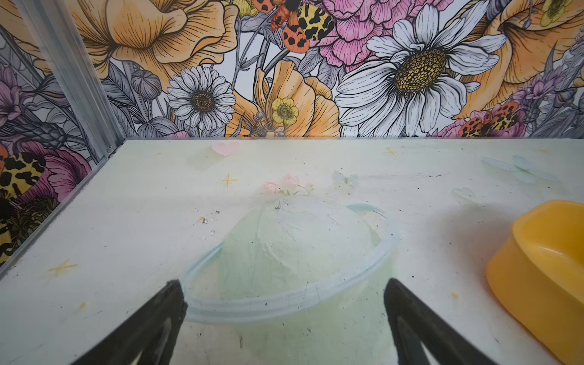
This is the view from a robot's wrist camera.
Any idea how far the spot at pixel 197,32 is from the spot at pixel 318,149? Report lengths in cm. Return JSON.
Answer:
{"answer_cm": 29.0}
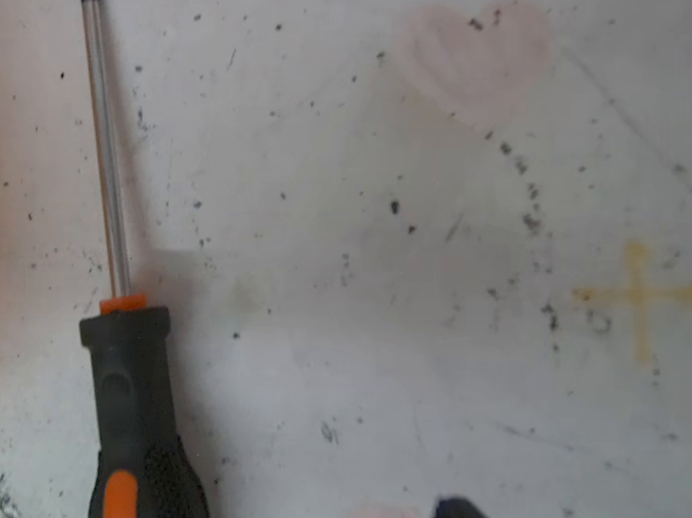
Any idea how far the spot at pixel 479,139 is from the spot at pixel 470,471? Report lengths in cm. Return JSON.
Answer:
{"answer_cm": 7.7}
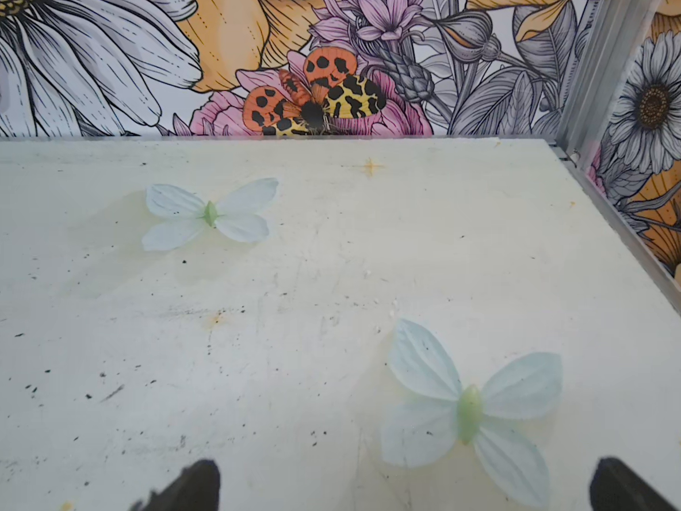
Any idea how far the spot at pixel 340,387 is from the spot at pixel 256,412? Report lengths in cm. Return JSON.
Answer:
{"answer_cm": 4.4}
